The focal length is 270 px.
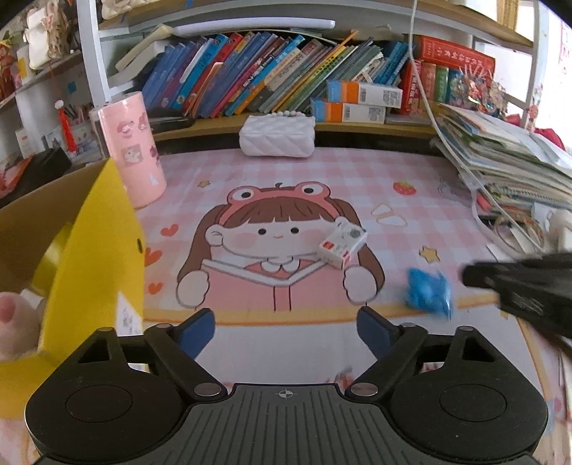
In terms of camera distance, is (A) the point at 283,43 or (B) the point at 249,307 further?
(A) the point at 283,43

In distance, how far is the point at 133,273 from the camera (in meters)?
0.220

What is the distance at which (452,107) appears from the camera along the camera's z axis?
1.162 ft

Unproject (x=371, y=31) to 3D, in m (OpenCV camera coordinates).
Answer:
(0.181, -0.462, 0.414)

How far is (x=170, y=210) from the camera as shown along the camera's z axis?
0.338m

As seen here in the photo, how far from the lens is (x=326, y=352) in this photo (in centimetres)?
19.5

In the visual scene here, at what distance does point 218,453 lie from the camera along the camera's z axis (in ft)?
0.129

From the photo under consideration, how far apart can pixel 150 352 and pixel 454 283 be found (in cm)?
27.0

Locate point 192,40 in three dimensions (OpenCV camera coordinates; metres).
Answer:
(-0.195, -0.424, 0.400)

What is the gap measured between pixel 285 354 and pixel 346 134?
42.8 centimetres

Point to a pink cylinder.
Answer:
[132,150]

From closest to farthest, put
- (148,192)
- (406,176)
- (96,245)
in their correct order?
(96,245), (148,192), (406,176)

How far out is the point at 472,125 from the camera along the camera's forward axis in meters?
0.279

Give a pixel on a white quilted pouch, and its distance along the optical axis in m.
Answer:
(277,136), 0.394 m

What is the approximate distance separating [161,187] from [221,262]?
0.609 ft

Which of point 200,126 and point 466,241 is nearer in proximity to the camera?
point 466,241

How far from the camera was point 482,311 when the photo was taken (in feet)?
0.681

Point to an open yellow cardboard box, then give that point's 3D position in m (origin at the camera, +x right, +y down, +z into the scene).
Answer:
(97, 250), at (-0.137, 0.003, 0.156)

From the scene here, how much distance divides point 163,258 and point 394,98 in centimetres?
47.3

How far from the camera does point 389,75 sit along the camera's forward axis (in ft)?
1.437
